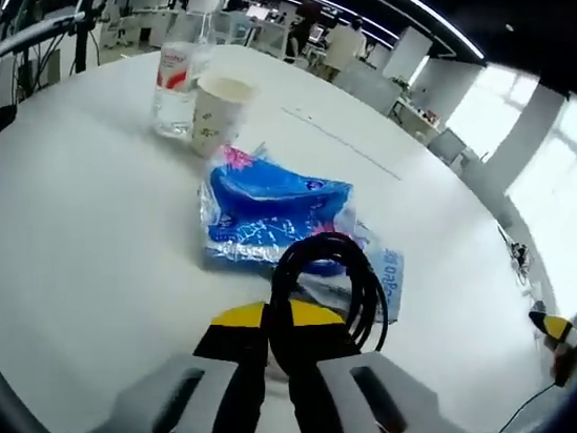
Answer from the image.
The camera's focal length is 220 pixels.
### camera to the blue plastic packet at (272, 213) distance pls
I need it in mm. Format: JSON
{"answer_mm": 185}

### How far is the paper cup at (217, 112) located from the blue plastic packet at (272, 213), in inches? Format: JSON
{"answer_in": 4.5}

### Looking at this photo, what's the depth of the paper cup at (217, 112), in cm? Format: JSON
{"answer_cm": 19.1}

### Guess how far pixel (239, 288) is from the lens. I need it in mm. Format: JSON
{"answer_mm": 165}

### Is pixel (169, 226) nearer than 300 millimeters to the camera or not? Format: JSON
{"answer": true}

